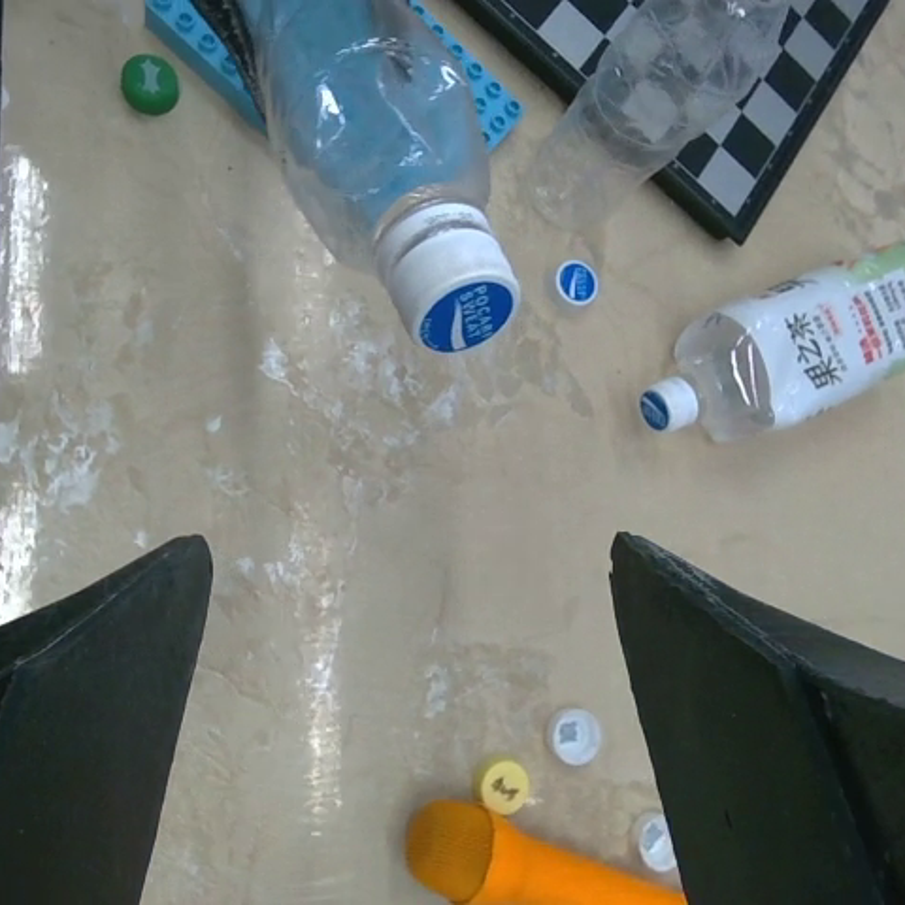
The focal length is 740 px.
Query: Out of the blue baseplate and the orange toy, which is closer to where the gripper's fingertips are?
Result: The orange toy.
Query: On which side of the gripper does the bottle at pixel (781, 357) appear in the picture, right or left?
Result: Right.
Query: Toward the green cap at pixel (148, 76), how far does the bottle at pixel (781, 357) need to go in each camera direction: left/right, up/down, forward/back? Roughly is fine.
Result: 355 millimeters left, then 146 millimeters up, then 33 millimeters back.
